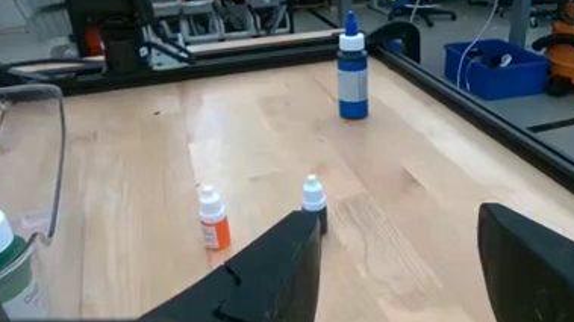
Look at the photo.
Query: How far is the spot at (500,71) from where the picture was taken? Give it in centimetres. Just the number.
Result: 272.8
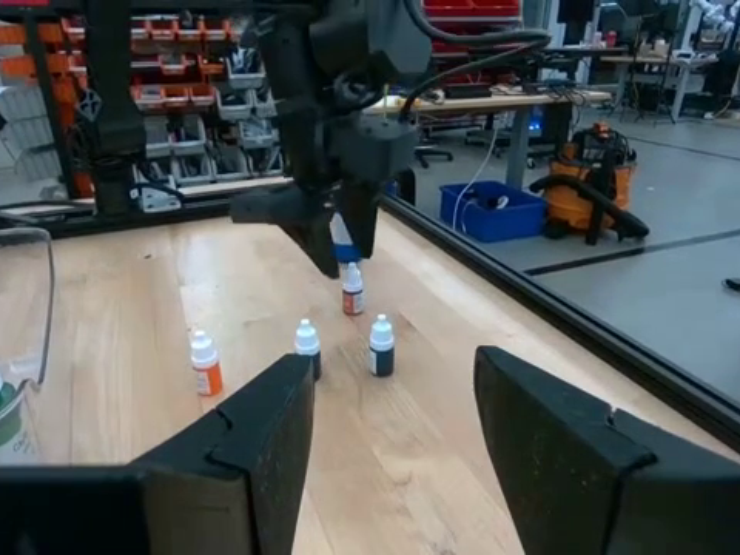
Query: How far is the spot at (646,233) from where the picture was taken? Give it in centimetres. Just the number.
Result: 302.1
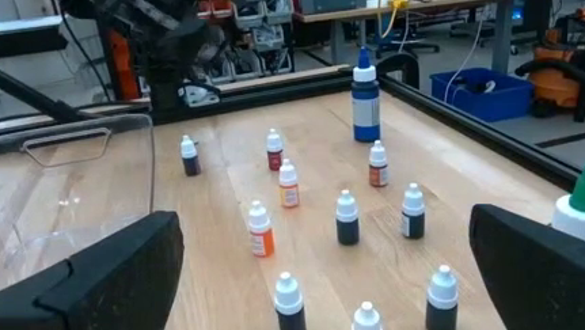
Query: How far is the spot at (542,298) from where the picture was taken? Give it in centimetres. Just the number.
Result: 8.2
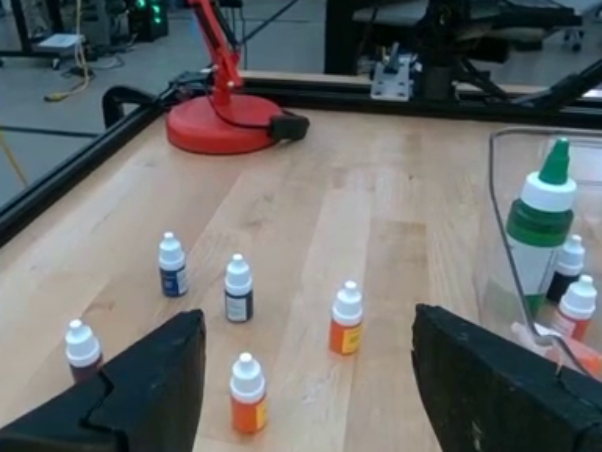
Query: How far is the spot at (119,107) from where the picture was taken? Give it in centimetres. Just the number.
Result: 66.4
